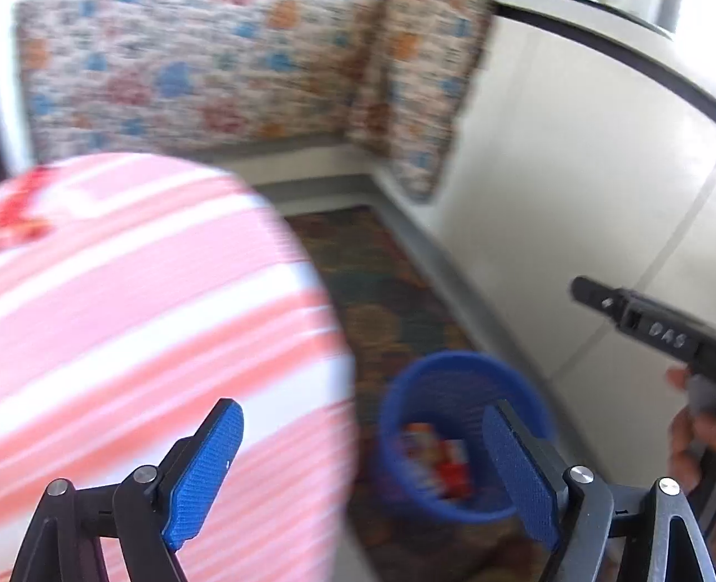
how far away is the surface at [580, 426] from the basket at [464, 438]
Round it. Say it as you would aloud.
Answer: twenty-eight centimetres
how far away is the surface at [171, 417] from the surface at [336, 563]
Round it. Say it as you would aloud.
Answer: forty-nine centimetres
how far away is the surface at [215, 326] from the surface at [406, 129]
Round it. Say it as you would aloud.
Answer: seventy-five centimetres
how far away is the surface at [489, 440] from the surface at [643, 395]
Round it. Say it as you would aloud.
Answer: fifty-nine centimetres
